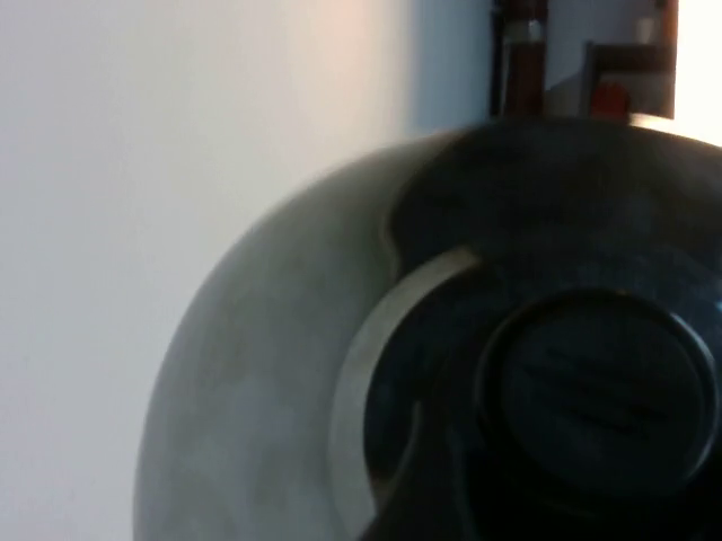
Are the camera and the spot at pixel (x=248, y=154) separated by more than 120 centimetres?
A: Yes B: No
B
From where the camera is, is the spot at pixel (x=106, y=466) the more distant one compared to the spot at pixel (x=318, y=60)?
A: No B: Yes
A
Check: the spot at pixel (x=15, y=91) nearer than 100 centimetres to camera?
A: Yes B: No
A
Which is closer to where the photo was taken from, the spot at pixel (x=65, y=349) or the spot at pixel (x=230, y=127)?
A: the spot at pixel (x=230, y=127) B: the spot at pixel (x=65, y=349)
B
